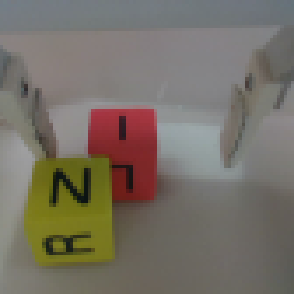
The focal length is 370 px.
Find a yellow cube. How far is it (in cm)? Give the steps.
Position in the image: (68, 215)
Edge pixels: (70, 159), (70, 260)
Apparent size = 260 - 159 = 101 px
True size ~ 4.3 cm
Distance = focal length * true size / apparent size = 370 * 4.3 / 101 = 15.8 cm
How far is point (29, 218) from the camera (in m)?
0.142
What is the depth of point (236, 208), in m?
0.193
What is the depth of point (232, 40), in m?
0.228
